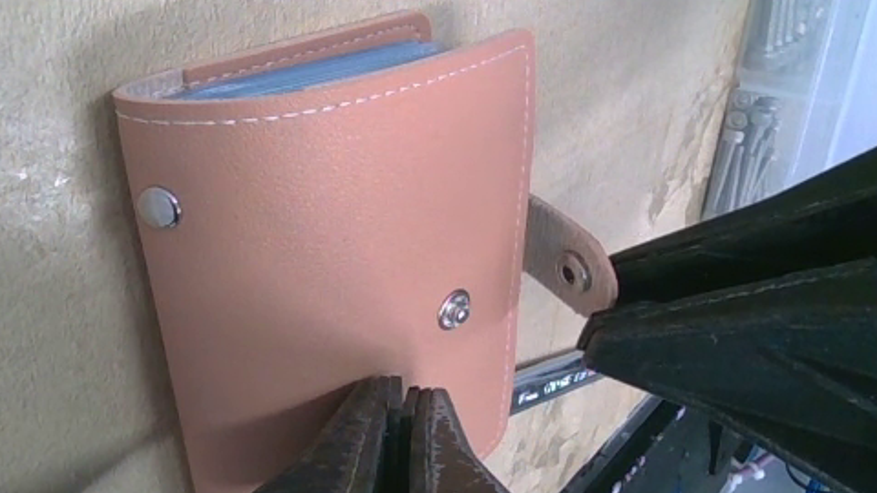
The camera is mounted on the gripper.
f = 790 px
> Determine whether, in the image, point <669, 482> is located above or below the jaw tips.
below
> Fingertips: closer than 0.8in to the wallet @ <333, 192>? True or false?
false
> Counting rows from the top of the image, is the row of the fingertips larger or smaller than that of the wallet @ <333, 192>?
larger
